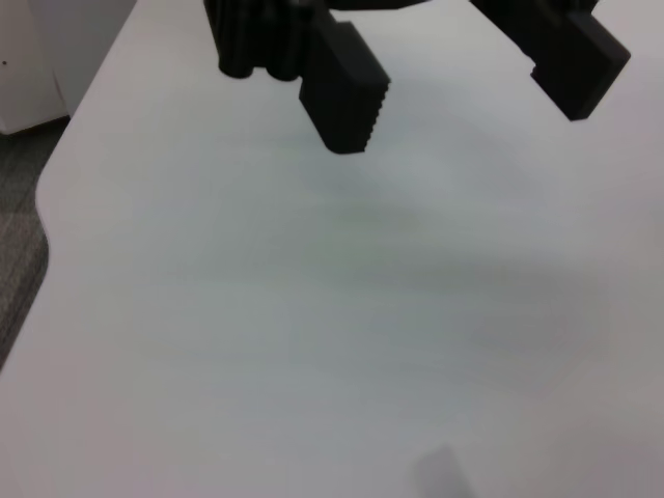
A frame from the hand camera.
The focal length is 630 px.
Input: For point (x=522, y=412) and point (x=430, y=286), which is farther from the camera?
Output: point (x=430, y=286)
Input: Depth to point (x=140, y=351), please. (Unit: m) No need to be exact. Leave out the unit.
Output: 0.24
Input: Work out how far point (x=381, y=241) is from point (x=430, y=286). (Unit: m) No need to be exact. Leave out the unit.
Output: 0.03
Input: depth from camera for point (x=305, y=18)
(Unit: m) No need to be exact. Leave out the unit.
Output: 0.15
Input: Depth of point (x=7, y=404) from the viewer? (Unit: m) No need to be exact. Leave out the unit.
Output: 0.22
